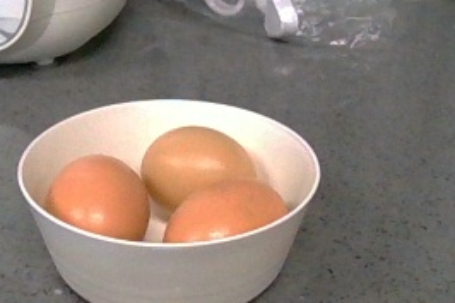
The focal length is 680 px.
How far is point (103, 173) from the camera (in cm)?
27.3
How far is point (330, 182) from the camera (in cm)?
35.6
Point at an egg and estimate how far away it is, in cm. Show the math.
Pixel: (100, 196)
Endpoints: (55, 179), (149, 210)
Span in the image = sqrt((149 - 55)**2 + (210 - 179)**2) = 99 px
Physical span ~ 4.0 cm
Distance = focal length * physical span / span in the image = 680 * 4.0 / 99 = 27.5 cm
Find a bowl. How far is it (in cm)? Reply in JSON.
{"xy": [149, 279], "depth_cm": 23.6}
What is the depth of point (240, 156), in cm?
29.5
